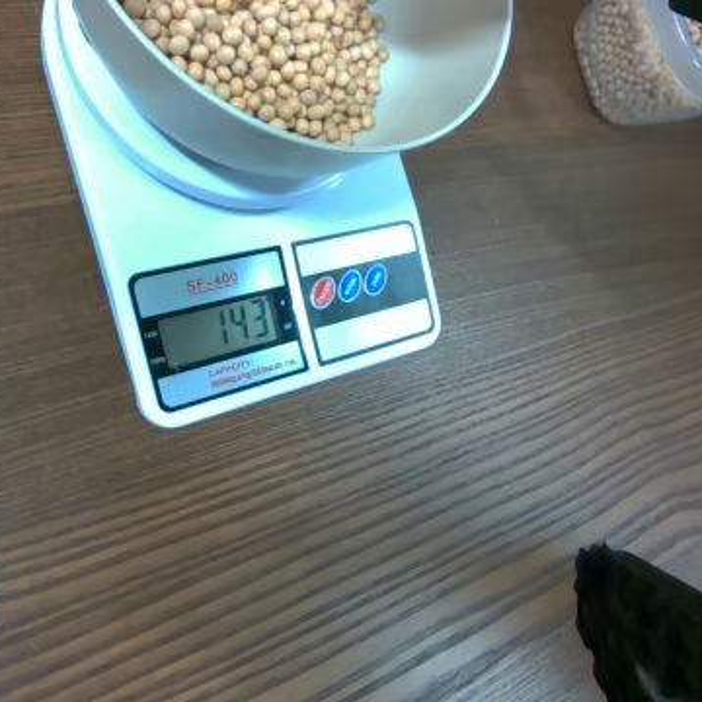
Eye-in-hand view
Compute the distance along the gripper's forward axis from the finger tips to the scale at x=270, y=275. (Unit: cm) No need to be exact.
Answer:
19 centimeters
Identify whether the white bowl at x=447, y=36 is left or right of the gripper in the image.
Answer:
right
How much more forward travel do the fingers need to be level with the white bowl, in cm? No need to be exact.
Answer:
22 centimeters
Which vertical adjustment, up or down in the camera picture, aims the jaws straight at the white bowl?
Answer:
up
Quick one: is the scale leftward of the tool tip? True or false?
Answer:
true
